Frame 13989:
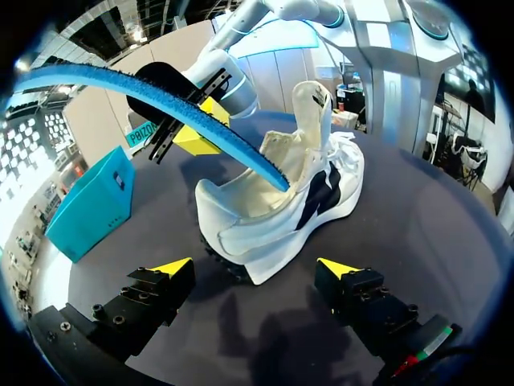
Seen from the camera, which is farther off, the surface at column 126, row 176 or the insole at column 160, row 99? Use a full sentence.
For the surface at column 126, row 176 versus the insole at column 160, row 99, the deeper object is the surface at column 126, row 176.
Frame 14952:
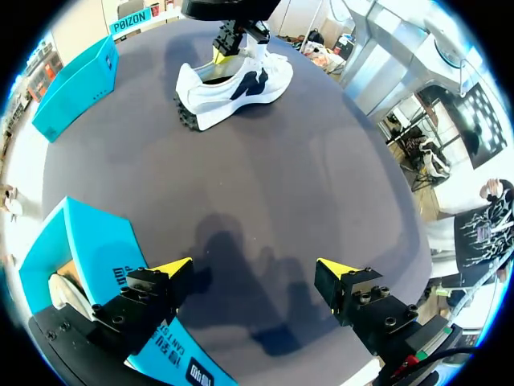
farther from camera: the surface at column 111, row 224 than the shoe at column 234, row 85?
no
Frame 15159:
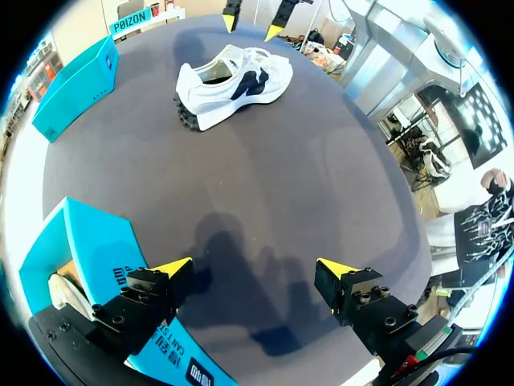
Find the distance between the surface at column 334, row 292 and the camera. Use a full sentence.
From the lens, the surface at column 334, row 292 is about 76 mm away.
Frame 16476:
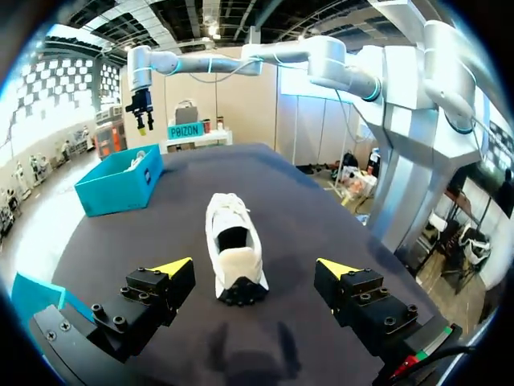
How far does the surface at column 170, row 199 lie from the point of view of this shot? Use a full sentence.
The distance between the lens and the surface at column 170, row 199 is 534 mm.
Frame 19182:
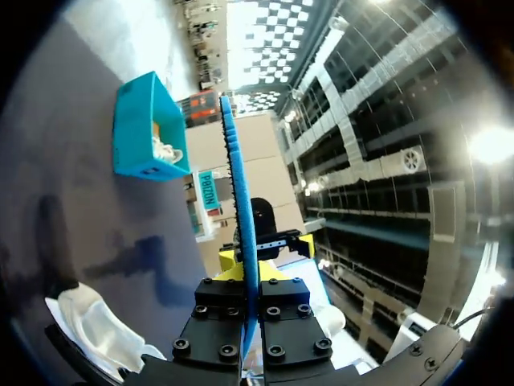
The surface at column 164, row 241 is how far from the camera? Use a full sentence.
The distance between the lens and the surface at column 164, row 241 is 580 mm.
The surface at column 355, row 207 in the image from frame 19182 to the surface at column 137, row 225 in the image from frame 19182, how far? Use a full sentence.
The segment joining the surface at column 355, row 207 in the image from frame 19182 and the surface at column 137, row 225 in the image from frame 19182 has a length of 6151 mm.
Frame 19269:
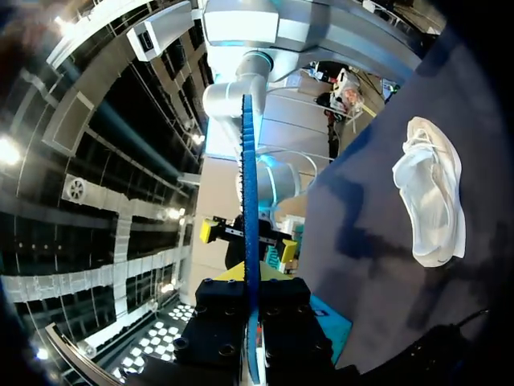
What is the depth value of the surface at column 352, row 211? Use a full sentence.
From where the picture was taken, the surface at column 352, row 211 is about 528 mm away.
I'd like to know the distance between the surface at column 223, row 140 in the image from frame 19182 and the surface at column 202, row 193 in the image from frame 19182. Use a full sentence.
Measured in 3D, the distance from the surface at column 223, row 140 in the image from frame 19182 to the surface at column 202, row 193 in the image from frame 19182 is 1155 mm.
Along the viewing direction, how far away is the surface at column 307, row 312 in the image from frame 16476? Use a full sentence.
The surface at column 307, row 312 in the image from frame 16476 lies at roughly 234 mm from the camera.
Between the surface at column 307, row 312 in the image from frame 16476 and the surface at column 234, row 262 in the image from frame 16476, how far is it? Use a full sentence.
A string stretched from the surface at column 234, row 262 in the image from frame 16476 to the surface at column 307, row 312 in the image from frame 16476 would measure 165 mm.
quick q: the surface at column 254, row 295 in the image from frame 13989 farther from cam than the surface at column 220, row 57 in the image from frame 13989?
no
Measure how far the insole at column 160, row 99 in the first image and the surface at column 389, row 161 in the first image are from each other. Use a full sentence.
The surface at column 389, row 161 in the first image lies at a distance from the insole at column 160, row 99 in the first image of about 401 mm.
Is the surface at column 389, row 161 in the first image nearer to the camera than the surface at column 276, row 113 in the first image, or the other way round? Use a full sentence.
Between the surface at column 389, row 161 in the first image and the surface at column 276, row 113 in the first image, the nearer to the camera turns out to be the surface at column 389, row 161 in the first image.
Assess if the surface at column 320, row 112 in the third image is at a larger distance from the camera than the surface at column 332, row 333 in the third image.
yes
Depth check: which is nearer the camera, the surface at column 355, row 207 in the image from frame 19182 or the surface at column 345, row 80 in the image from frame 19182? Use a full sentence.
Of the surface at column 355, row 207 in the image from frame 19182 and the surface at column 345, row 80 in the image from frame 19182, the camera is closer to the surface at column 345, row 80 in the image from frame 19182.
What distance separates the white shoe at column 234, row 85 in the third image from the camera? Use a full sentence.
The distance from the camera to the white shoe at column 234, row 85 in the third image is 236 mm.
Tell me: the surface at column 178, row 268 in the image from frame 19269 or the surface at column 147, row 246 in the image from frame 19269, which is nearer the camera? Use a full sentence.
For the surface at column 178, row 268 in the image from frame 19269 versus the surface at column 147, row 246 in the image from frame 19269, closer to the camera is the surface at column 147, row 246 in the image from frame 19269.
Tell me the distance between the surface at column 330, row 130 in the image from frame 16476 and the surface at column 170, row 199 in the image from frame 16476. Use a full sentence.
From the surface at column 330, row 130 in the image from frame 16476 to the surface at column 170, row 199 in the image from frame 16476 it is 2652 mm.
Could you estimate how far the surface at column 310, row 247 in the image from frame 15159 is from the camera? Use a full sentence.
The range from the camera to the surface at column 310, row 247 in the image from frame 15159 is 261 mm.
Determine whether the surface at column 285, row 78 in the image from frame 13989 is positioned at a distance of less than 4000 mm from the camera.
yes
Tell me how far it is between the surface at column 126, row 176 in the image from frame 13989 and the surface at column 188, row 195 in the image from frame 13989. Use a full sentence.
From the surface at column 126, row 176 in the image from frame 13989 to the surface at column 188, row 195 in the image from frame 13989 it is 310 mm.
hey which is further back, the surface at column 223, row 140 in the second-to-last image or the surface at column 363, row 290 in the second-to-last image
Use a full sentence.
Of the surface at column 223, row 140 in the second-to-last image and the surface at column 363, row 290 in the second-to-last image, the one sitting further away is the surface at column 363, row 290 in the second-to-last image.
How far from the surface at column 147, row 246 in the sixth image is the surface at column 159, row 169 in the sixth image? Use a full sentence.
The segment joining the surface at column 159, row 169 in the sixth image and the surface at column 147, row 246 in the sixth image has a length of 2894 mm.
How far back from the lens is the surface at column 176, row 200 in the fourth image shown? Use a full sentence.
The depth of the surface at column 176, row 200 in the fourth image shown is 531 mm.
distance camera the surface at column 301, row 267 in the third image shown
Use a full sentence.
Judging by eye, the surface at column 301, row 267 in the third image shown is 249 mm from the camera.
